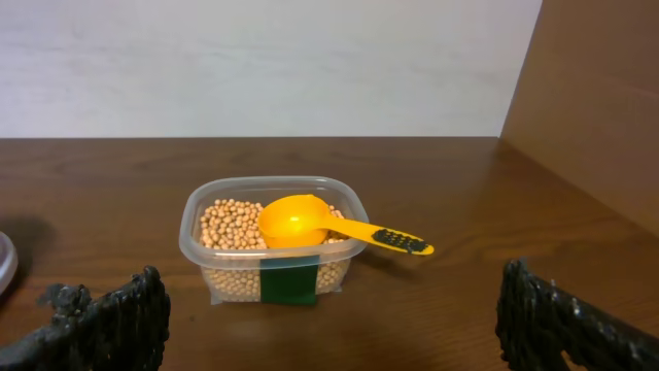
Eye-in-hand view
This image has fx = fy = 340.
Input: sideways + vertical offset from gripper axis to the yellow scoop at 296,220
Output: left 2.8 centimeters, then down 8.2 centimeters
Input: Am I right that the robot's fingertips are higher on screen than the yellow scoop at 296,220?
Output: no
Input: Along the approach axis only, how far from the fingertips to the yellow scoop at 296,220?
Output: ~18.6 centimeters
